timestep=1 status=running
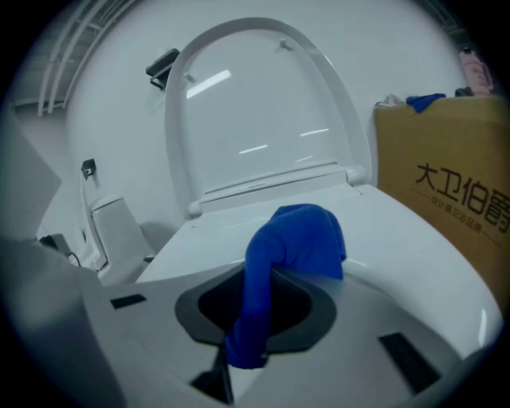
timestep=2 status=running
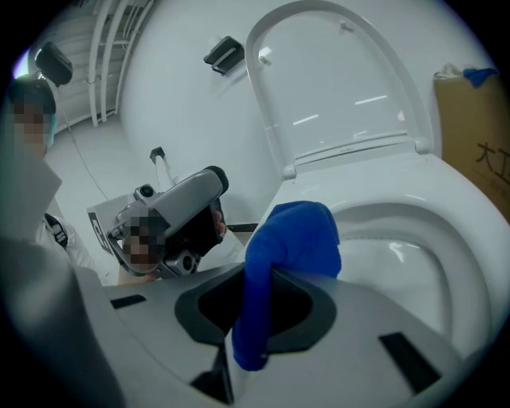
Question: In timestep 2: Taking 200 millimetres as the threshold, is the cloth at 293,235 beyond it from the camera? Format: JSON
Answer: {"estimate": false}

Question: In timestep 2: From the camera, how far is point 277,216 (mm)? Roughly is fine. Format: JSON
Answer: {"estimate_mm": 114}

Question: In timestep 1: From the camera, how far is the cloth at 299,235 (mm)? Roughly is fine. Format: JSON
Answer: {"estimate_mm": 103}

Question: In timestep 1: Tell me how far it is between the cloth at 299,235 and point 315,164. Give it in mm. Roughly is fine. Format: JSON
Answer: {"estimate_mm": 181}

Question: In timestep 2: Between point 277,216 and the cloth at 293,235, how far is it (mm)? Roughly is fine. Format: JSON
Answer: {"estimate_mm": 23}

